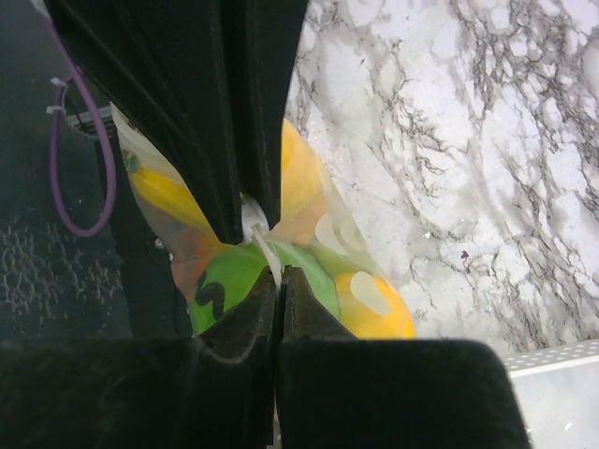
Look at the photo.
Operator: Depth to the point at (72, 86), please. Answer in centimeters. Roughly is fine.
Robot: It's about 42 cm away.
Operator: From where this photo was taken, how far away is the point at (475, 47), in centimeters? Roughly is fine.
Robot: Estimated at 44 cm.
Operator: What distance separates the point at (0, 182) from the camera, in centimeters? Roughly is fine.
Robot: Roughly 41 cm from the viewpoint.
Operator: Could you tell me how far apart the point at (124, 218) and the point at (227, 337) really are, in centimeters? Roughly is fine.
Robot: 37 cm or so.
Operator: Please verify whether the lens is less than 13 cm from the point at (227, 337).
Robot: yes
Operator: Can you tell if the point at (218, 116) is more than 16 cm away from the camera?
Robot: no
